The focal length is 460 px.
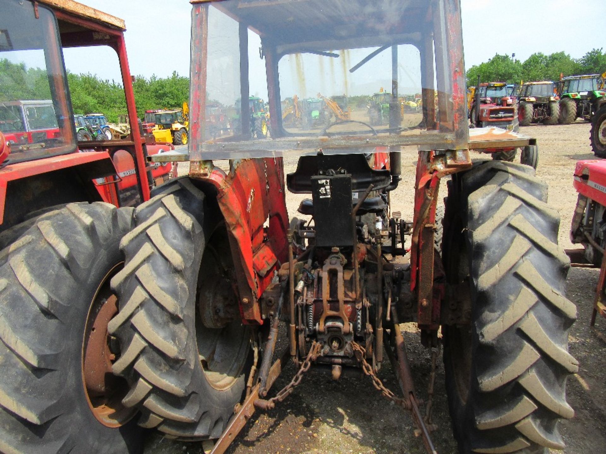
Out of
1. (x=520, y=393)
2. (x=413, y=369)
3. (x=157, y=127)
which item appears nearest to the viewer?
(x=520, y=393)

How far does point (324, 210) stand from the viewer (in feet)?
8.06

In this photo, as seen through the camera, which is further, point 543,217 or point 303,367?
point 303,367

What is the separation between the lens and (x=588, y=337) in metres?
3.61

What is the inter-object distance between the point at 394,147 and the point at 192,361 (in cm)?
139

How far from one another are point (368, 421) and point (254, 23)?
246cm

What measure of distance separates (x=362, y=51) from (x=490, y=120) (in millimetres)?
14333

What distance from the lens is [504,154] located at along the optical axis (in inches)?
390

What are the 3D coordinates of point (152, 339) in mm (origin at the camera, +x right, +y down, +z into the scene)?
(-658, 492, 2010)

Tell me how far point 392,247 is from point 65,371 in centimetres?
254

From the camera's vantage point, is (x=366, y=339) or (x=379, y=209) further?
(x=379, y=209)

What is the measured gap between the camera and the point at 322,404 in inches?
117

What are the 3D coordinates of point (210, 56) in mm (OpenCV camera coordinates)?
(-479, -881, 2369)

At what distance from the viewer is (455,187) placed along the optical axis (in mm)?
2572

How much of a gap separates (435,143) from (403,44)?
2.87 feet

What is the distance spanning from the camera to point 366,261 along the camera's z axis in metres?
2.87

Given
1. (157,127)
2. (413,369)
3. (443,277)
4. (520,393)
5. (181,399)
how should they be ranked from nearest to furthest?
1. (520,393)
2. (181,399)
3. (443,277)
4. (413,369)
5. (157,127)

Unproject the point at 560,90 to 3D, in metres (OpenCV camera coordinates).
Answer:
(14.39, -7.63, 25.62)

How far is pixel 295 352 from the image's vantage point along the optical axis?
2559 mm

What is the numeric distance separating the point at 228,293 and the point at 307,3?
170cm

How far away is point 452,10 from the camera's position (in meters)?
2.03

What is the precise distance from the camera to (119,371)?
80.4 inches

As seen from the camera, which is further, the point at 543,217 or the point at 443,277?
the point at 443,277
